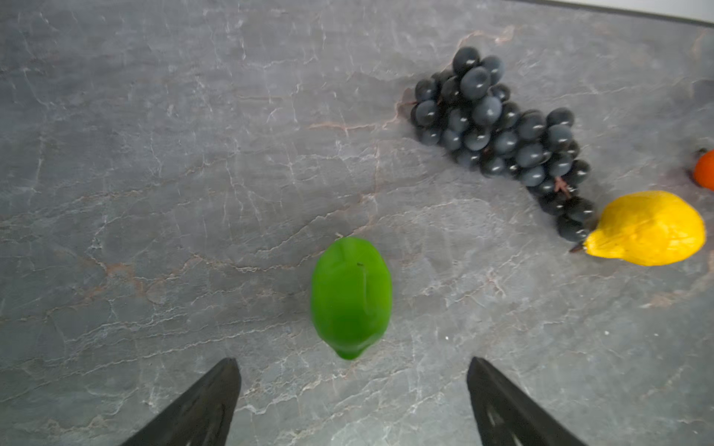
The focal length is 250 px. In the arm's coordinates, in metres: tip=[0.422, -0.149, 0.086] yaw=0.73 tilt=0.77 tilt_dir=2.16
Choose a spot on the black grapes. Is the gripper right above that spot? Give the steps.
Black grapes: at (502, 135)
Going straight down, the gripper lands at: (340, 351)
Error right in the picture: about 0.120 m
Error up in the picture: about 0.138 m
Picture right, in the arm's axes = (cos(yaw), sin(yaw)) = (cos(0.73), sin(0.73)) = (0.745, 0.667)
Picture up, in the arm's axes = (-sin(yaw), cos(yaw)) = (-0.667, 0.745)
Move = error right * picture right + error up * picture up = 0.120 * (0.745, 0.667) + 0.138 * (-0.667, 0.745) = (-0.003, 0.183) m
New position = tip + move = (0.422, -0.149) + (-0.003, 0.183) = (0.419, 0.034) m
Distance to move = sqrt((-0.003)^2 + 0.183^2) = 0.183 m
Lined up (within 0.02 m)? 0.183 >= 0.02, so no
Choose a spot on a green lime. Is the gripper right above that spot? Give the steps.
Green lime: at (351, 297)
Going straight down, the gripper lands at: (340, 351)
Error right in the picture: about 0.005 m
Error up in the picture: about 0.026 m
Picture right, in the arm's axes = (cos(yaw), sin(yaw)) = (cos(0.73), sin(0.73)) = (0.745, 0.667)
Picture up, in the arm's axes = (-sin(yaw), cos(yaw)) = (-0.667, 0.745)
Move = error right * picture right + error up * picture up = 0.005 * (0.745, 0.667) + 0.026 * (-0.667, 0.745) = (-0.014, 0.023) m
New position = tip + move = (0.422, -0.149) + (-0.014, 0.023) = (0.408, -0.126) m
Distance to move = sqrt((-0.014)^2 + 0.023^2) = 0.027 m
Lined up (within 0.02 m)? 0.027 >= 0.02, so no
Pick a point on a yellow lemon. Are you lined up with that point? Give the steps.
Yellow lemon: at (649, 229)
Going straight down, the gripper lands at: (340, 351)
Error right in the picture: about 0.227 m
Error up in the picture: about 0.072 m
Picture right, in the arm's axes = (cos(yaw), sin(yaw)) = (cos(0.73), sin(0.73)) = (0.745, 0.667)
Picture up, in the arm's axes = (-sin(yaw), cos(yaw)) = (-0.667, 0.745)
Move = error right * picture right + error up * picture up = 0.227 * (0.745, 0.667) + 0.072 * (-0.667, 0.745) = (0.121, 0.205) m
New position = tip + move = (0.422, -0.149) + (0.121, 0.205) = (0.543, 0.056) m
Distance to move = sqrt(0.121^2 + 0.205^2) = 0.238 m
Lined up (within 0.02 m)? 0.238 >= 0.02, so no
